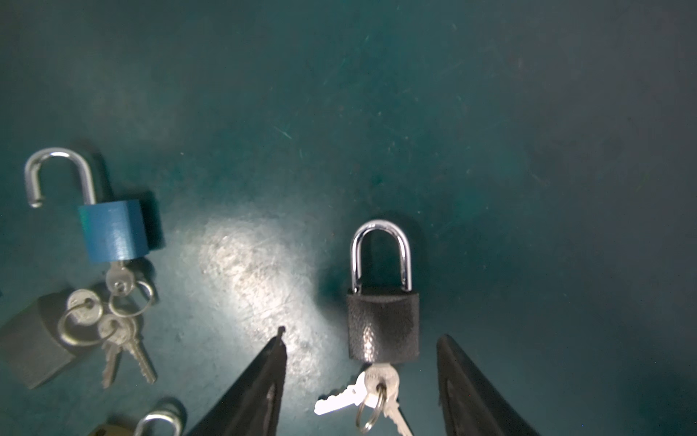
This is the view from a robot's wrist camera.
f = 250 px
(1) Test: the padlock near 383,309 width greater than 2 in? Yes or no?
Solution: No.
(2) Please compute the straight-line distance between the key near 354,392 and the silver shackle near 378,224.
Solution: Approx. 3.2 in.
